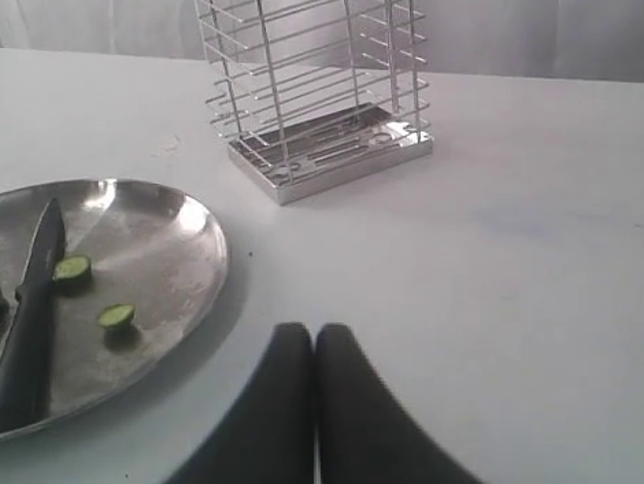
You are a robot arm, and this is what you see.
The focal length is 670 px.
What distance separates the point at column 140, row 348 from the camera? (in inches)
15.1
depth of the point at column 96, row 313
(in inches)
16.3
how far away is the point at column 537, row 344 from the point at column 96, row 313
(in inches)
10.1
From the camera's point of view, is the point at column 280, row 191 or the point at column 44, row 380 farther away?
point at column 280, row 191
I want to know how far the point at column 54, row 117 is from the camera. (in inches)
27.3
Along the viewing direction, how far away is the point at column 347, row 143? (in inches)
22.8
Depth to the point at column 537, row 344, please. (in inches)
14.6
